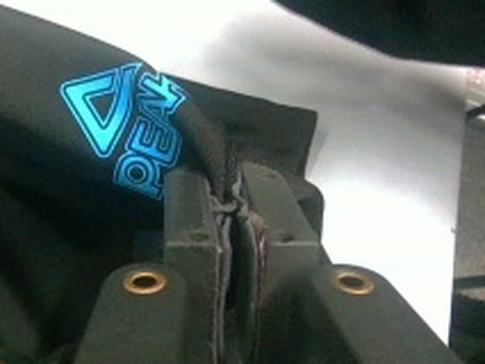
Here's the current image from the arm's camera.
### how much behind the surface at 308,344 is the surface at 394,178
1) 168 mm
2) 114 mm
1

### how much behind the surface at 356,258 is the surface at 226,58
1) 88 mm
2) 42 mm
2

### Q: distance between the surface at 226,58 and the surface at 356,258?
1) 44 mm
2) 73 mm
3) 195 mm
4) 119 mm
4

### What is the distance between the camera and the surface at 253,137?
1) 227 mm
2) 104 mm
1

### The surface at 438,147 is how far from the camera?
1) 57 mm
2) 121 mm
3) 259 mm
3

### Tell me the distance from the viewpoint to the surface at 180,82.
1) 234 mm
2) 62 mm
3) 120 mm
1

